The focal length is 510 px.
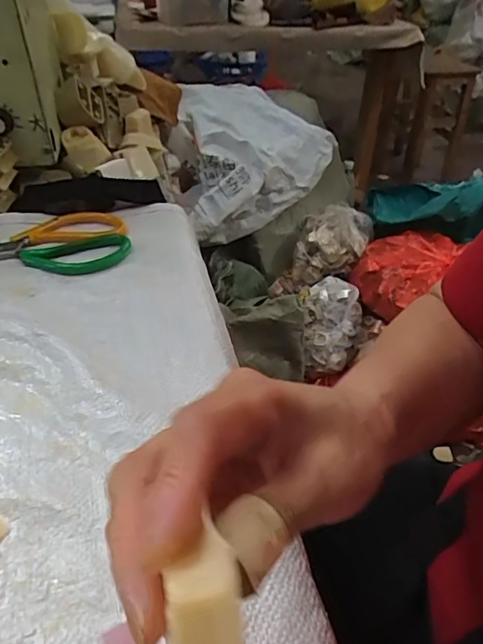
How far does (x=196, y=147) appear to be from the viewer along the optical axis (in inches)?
54.80

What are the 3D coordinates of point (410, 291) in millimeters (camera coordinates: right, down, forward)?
(384, -69, 1165)

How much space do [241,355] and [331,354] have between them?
10.22 inches

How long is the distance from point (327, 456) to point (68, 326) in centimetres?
29.1

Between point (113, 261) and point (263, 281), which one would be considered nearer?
point (113, 261)

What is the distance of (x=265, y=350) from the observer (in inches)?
41.60

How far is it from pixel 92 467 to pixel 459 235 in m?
1.263

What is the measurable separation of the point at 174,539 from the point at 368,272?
117.0 cm

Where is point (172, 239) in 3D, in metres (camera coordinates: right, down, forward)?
(-0.072, -0.085, 0.534)

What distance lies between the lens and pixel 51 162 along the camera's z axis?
22.59 inches

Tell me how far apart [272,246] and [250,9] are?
0.775 metres

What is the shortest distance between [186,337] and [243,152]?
3.228ft

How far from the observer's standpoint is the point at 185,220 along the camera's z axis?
0.576 metres

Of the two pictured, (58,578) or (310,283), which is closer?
(58,578)

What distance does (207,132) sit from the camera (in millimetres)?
1298

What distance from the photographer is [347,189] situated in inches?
69.71

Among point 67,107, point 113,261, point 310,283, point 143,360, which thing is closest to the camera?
point 143,360

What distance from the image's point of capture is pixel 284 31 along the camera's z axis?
1.483m

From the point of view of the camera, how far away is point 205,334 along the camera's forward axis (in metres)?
0.424

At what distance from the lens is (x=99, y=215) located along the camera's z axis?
0.545 m

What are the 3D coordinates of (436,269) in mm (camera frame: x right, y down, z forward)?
(451, -121, 1183)

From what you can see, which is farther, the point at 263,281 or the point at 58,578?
the point at 263,281

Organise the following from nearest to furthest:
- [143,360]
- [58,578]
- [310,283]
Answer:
[58,578], [143,360], [310,283]
